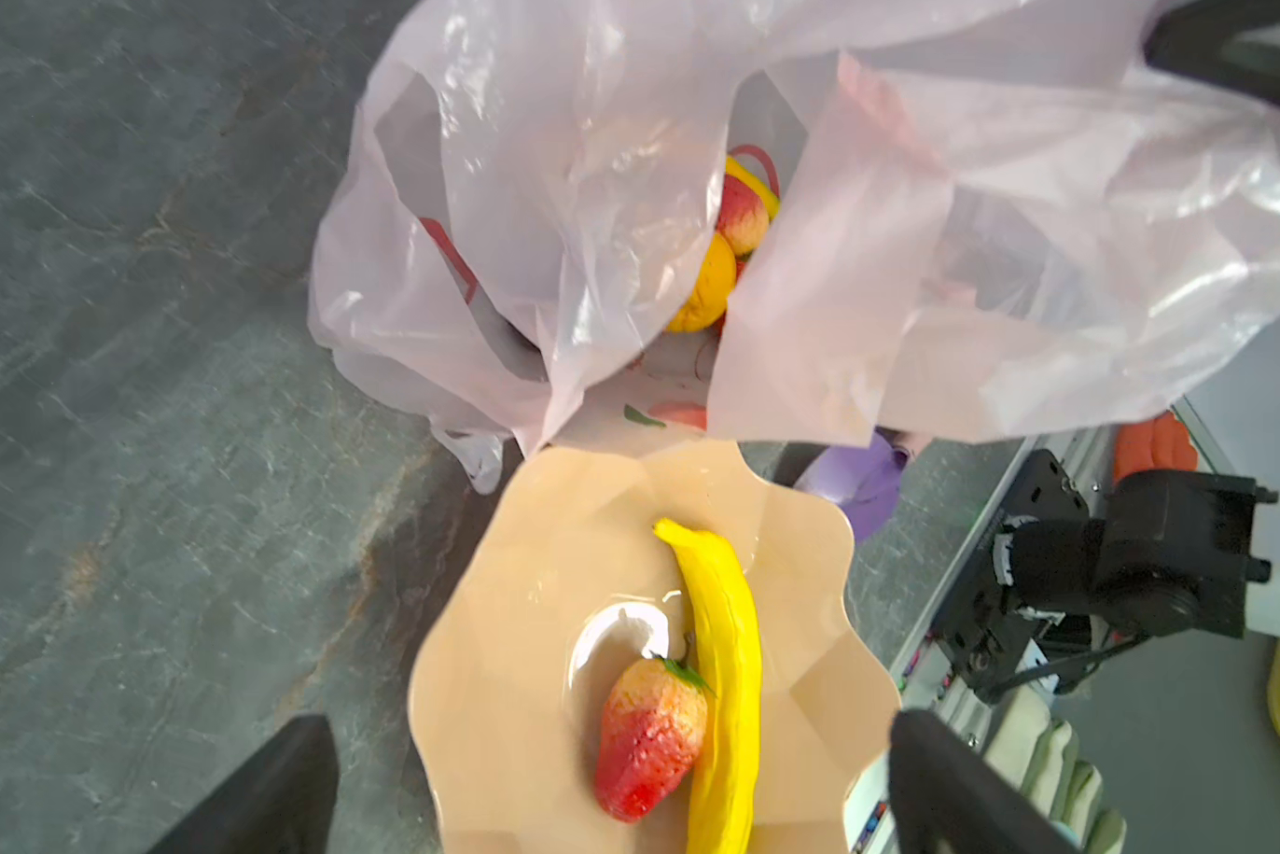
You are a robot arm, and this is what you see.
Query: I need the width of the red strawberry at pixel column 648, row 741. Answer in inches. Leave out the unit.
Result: 1.9
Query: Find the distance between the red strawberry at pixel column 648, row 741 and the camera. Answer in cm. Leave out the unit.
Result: 29.1
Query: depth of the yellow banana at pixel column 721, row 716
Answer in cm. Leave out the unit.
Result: 30.3
